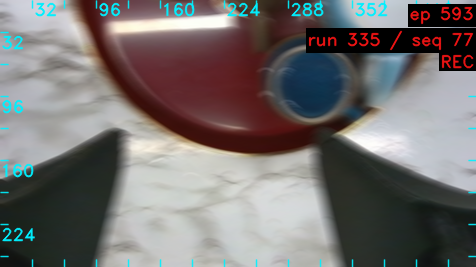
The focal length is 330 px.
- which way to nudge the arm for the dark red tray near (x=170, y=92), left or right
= left
